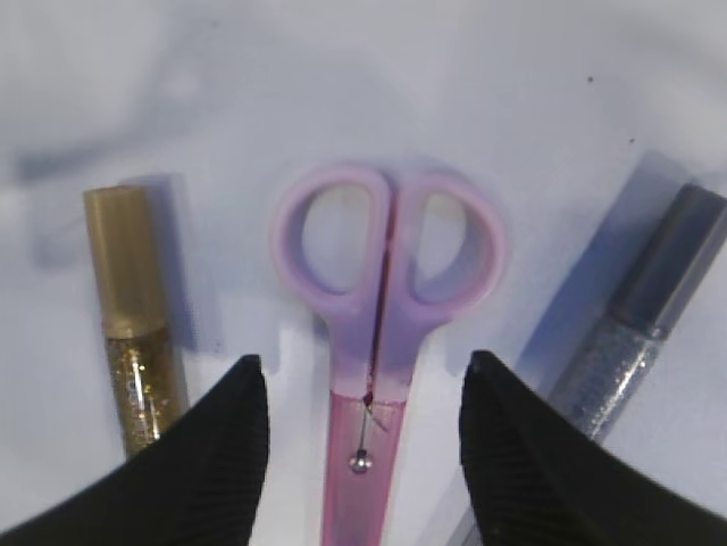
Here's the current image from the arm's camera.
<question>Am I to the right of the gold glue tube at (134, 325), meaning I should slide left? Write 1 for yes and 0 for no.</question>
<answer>1</answer>
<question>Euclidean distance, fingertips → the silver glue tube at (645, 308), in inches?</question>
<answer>roughly 2.5 in</answer>
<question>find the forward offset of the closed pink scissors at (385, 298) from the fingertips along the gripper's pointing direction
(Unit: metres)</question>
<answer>roughly 0.016 m</answer>
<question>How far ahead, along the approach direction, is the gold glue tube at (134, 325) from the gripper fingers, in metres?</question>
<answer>roughly 0.009 m</answer>
